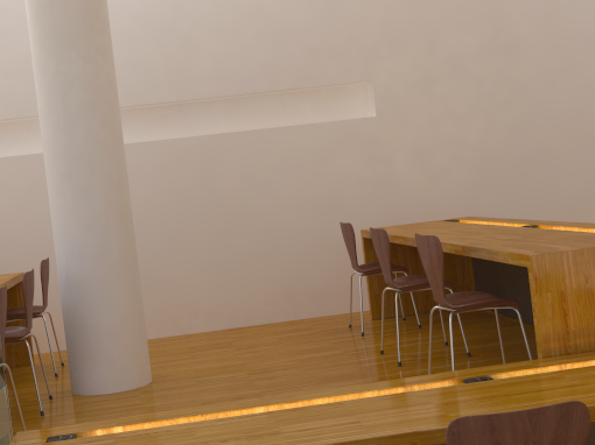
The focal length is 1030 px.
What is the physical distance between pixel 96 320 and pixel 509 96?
146 inches

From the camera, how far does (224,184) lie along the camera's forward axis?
24.0 ft

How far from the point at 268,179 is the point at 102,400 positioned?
8.48ft

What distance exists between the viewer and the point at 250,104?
754 cm

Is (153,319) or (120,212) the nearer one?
(120,212)

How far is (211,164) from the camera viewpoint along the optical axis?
287 inches

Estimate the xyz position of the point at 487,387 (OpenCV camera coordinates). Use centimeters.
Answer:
(62, 54, 343)

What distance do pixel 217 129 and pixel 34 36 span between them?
2.32 m

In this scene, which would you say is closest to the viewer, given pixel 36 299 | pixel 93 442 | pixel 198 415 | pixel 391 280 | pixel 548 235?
pixel 93 442

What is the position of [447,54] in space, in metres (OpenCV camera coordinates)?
(1.09, -1.22, 7.50)

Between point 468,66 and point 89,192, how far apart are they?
3.35 metres

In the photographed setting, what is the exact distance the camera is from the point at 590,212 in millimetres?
7674

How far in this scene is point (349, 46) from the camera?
7.40m

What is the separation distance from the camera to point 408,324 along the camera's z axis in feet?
21.6

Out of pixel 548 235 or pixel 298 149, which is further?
pixel 298 149

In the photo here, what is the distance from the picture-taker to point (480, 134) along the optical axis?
7548 mm

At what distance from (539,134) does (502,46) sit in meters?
0.70

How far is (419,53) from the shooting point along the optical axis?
747 centimetres

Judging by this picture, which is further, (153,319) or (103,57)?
(153,319)

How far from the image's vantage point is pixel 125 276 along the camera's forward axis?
17.7 ft

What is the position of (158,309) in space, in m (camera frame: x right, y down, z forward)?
(-0.98, 0.61, 7.26)

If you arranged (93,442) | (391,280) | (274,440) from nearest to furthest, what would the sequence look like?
1. (274,440)
2. (93,442)
3. (391,280)

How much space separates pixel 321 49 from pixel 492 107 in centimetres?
133
